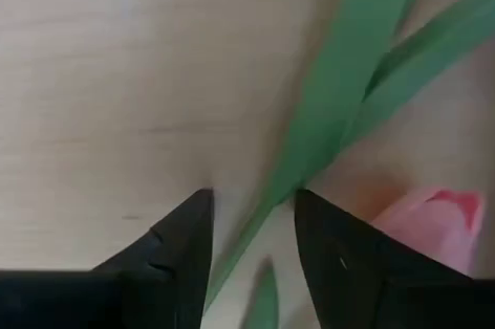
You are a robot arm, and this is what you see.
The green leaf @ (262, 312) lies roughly 5.3 centimeters from the fingertips.
